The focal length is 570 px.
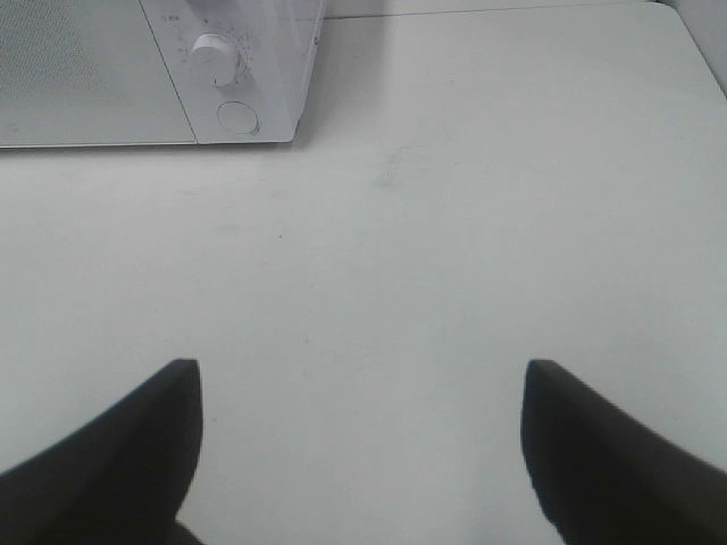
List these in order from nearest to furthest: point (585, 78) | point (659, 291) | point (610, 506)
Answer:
point (610, 506) < point (659, 291) < point (585, 78)

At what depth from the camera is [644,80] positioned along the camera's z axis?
1.862 ft

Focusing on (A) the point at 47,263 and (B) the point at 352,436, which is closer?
(B) the point at 352,436

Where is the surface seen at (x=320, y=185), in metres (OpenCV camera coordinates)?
(-0.038, -0.058, 0.507)

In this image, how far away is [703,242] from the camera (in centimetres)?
43.6

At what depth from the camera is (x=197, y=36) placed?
446 millimetres

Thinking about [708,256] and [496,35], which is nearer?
[708,256]

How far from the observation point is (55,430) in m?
0.381

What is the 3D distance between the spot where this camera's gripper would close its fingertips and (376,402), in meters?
0.264

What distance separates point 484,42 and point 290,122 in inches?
10.19

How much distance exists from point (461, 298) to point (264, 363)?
0.495ft

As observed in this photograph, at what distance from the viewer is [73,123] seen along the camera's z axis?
1.719 feet

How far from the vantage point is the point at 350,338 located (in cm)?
40.6

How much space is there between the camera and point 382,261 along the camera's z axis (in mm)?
447

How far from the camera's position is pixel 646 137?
514 mm

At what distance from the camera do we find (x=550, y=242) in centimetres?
44.7

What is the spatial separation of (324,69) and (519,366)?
0.392 metres

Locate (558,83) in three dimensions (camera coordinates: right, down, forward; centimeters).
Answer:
(19.5, -16.8, 57.3)

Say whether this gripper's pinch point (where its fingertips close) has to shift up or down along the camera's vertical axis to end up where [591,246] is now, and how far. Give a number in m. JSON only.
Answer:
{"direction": "up", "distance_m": 0.034}

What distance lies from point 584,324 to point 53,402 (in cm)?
37.1

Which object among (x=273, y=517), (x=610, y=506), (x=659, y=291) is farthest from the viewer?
(x=659, y=291)

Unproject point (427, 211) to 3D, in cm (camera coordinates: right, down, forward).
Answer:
(5.4, -3.3, 47.7)

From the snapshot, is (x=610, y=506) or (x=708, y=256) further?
(x=708, y=256)

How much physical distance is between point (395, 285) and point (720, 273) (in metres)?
0.236

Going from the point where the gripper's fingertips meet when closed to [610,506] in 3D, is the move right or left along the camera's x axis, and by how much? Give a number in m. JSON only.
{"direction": "right", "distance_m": 0.037}

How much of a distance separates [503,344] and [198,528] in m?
0.225

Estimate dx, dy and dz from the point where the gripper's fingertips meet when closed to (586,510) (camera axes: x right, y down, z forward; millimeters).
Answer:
(36, 11, -27)
